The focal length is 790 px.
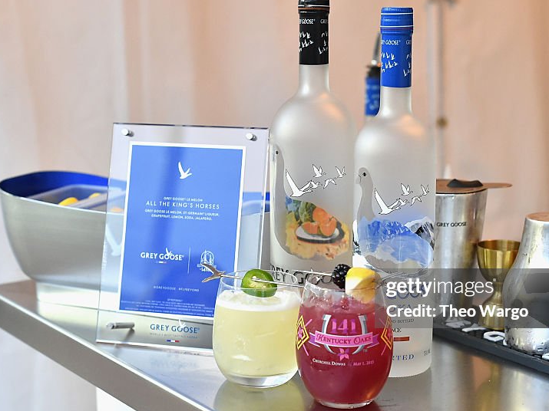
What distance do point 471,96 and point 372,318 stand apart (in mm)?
1524

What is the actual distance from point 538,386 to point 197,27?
1.14m

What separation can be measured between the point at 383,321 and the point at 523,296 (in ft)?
0.70

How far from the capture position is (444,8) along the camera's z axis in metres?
2.08

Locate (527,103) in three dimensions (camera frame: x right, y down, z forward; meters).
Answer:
(0.70, -0.29, 2.19)

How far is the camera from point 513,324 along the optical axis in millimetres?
895

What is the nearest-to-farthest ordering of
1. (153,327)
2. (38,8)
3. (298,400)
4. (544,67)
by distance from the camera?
(298,400)
(153,327)
(38,8)
(544,67)

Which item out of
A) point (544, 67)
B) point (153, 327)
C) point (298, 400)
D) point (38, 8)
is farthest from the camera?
point (544, 67)

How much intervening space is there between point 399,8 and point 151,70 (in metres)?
0.97

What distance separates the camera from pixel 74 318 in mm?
1049

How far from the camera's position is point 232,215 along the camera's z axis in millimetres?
925

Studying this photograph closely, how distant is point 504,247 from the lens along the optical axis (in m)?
0.98

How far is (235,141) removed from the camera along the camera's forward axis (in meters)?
0.94

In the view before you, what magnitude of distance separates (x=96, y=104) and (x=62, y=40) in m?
0.14

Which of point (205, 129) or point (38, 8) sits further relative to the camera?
point (38, 8)

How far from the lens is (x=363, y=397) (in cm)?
75

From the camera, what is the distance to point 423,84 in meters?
2.12

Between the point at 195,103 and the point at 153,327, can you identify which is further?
the point at 195,103

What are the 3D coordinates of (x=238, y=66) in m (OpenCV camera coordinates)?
(-0.08, -0.31, 1.76)

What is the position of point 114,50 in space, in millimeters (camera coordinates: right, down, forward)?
(-323, -313, 1613)

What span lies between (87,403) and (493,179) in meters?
1.24

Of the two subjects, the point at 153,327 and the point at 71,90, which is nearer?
the point at 153,327

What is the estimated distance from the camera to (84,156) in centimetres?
161
